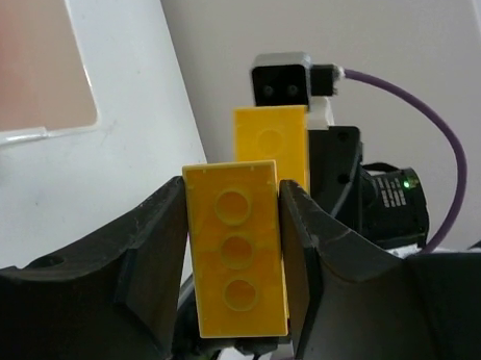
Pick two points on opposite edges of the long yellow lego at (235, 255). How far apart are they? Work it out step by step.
Real span ≈ 5.9 cm
Endpoints: (229, 164), (241, 336)
Span in the image = √((241 − 229)² + (336 − 164)²) = 172 px
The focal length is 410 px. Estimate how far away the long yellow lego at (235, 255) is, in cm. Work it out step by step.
Distance from the camera = focal length × real span ÷ span in the image = 410 × 5.9 ÷ 172 = 14.1 cm
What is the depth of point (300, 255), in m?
0.087
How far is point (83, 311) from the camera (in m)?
0.053
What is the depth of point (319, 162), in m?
0.251
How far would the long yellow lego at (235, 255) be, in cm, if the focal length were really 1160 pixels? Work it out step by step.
Distance from the camera = focal length × real span ÷ span in the image = 1160 × 5.9 ÷ 172 = 39.8 cm
